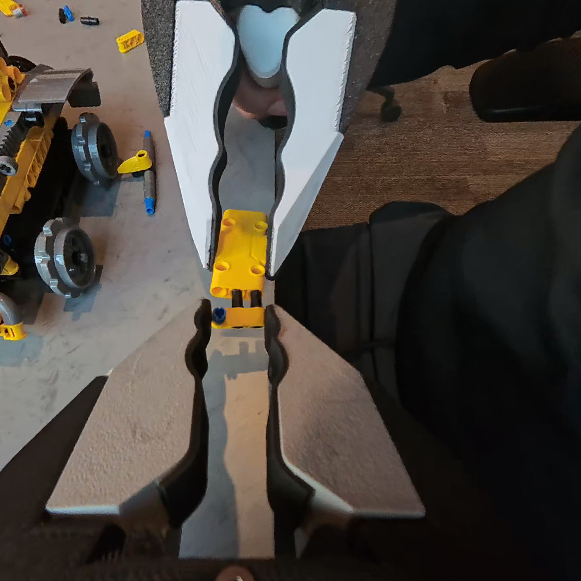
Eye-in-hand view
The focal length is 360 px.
What's the camera depth reading for the grey counter at (136, 252)? Round it. Say it as you would aloud. eight inches
Tell me by how much the spot at (387, 58) is farther from the camera than the spot at (175, 377). Round it. Say it as you would aloud. eight inches
Along the viewing direction, how far away is the spot at (125, 370)? Round it. Say it as you would aloud. three inches
More than 6 inches between the camera and the spot at (503, 374)? Yes or no? yes
From where this photo was taken, how far away is the spot at (263, 428)? Round it. Say it as you would aloud. six inches
